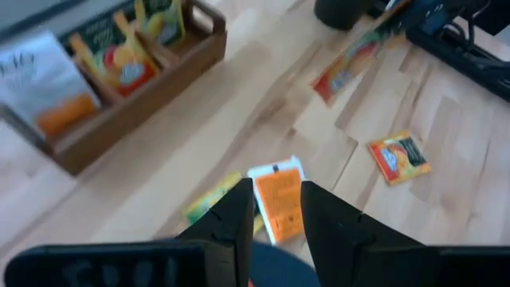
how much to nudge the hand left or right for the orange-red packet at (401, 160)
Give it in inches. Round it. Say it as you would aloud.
Seven inches right.
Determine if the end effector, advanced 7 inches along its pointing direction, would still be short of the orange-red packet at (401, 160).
Yes.
